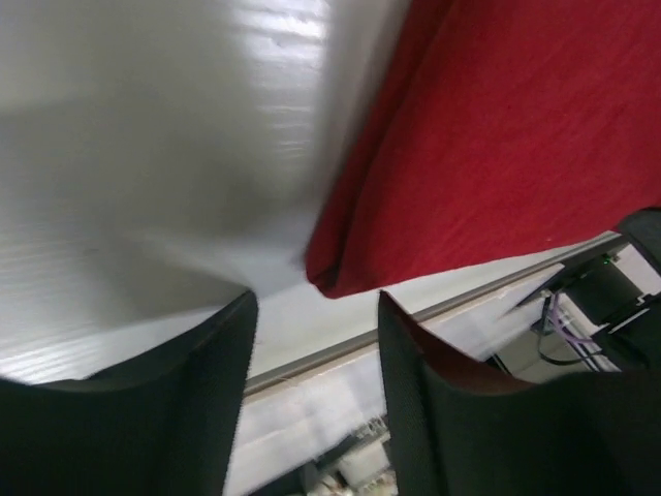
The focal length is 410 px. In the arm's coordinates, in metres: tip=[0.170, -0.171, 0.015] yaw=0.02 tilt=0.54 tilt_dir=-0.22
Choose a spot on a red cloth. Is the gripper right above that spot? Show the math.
Red cloth: at (508, 142)
Where the gripper would land: (304, 281)
Gap right in the picture ≈ 0.077 m
Gap up in the picture ≈ 0.038 m
Picture right, in the arm's axes = (cos(yaw), sin(yaw)) = (cos(0.02), sin(0.02)) = (1.000, 0.020)
Picture up, in the arm's axes = (-sin(yaw), cos(yaw)) = (-0.020, 1.000)
Move = gap right × picture right + gap up × picture up = 0.077 × (1.000, 0.020) + 0.038 × (-0.020, 1.000) = (0.076, 0.040) m
Target = tip + move = (0.170, -0.171) + (0.076, 0.040) = (0.246, -0.131) m
Distance to move = √(0.076² + 0.040²) = 0.086 m
Lined up (within 0.02 m)? 0.086 ≥ 0.02, so no
